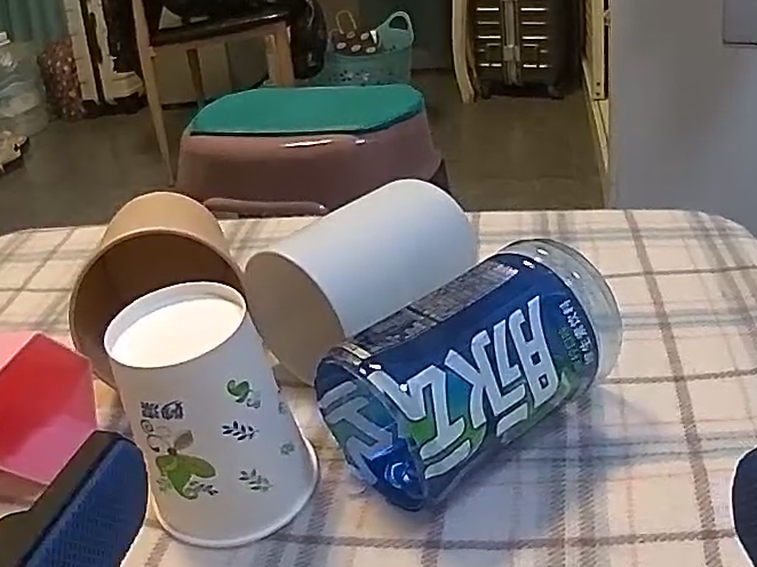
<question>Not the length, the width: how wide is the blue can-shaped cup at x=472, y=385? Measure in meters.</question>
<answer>Maybe 0.062 m.</answer>
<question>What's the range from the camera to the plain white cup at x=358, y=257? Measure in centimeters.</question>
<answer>The depth is 30.4 cm.</answer>
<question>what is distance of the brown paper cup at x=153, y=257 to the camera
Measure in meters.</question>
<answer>I'd say 0.339 m.</answer>
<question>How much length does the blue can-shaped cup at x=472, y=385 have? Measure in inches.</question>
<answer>I'd guess 4.7 in.</answer>
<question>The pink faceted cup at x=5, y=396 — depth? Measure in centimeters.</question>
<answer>Depth: 24.3 cm.</answer>
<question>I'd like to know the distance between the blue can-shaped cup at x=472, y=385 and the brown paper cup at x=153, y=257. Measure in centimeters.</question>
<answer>They're about 19.3 cm apart.</answer>
